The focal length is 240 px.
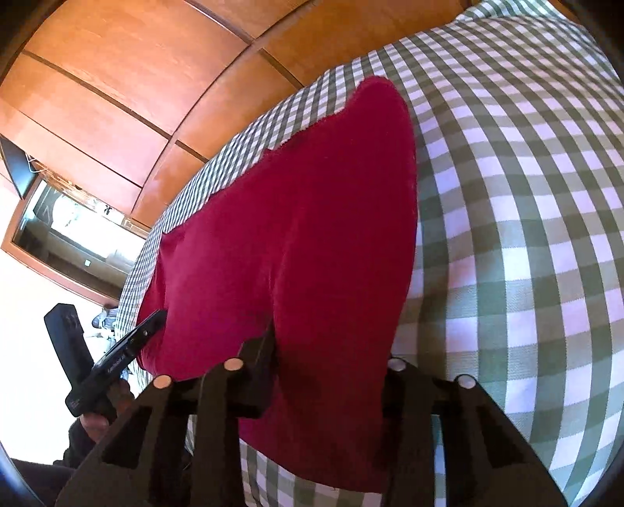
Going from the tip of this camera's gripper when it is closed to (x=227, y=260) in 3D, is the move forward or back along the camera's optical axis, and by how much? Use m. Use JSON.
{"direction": "forward", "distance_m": 0.072}

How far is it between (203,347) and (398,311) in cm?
16.4

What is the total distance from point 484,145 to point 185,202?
0.659 metres

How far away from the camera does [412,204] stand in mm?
119

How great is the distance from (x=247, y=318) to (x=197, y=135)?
641mm

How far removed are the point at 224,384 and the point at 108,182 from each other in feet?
3.963

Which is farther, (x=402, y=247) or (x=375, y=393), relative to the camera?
(x=402, y=247)

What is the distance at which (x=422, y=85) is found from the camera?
165 mm

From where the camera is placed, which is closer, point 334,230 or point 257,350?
point 257,350

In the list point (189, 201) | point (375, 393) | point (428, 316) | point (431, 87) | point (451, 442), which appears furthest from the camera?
point (189, 201)

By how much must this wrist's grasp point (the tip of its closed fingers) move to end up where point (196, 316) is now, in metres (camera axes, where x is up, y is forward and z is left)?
(-0.017, 0.074, 0.106)

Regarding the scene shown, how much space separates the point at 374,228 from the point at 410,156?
5.7cm

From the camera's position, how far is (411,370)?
7.5cm

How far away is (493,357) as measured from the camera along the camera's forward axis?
0.076 meters

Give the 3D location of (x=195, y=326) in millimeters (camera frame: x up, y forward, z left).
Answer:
(-62, 200, 105)

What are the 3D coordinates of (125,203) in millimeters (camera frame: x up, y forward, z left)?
(279, 916, 912)

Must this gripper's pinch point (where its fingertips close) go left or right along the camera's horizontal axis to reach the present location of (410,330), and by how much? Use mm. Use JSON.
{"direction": "right", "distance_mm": 50}

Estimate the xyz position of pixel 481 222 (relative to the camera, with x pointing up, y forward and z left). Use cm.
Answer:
(1.9, 10.2, -9.1)

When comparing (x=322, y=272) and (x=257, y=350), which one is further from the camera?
(x=322, y=272)

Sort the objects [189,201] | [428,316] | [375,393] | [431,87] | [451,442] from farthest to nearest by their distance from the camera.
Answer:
[189,201], [431,87], [428,316], [375,393], [451,442]

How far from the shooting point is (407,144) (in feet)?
0.427

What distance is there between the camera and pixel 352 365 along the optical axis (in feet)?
0.298

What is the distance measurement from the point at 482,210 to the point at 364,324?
89mm

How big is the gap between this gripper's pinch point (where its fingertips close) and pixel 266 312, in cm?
4.4

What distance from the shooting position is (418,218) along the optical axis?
0.129m

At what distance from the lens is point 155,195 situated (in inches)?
34.66

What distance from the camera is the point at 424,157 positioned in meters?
0.140
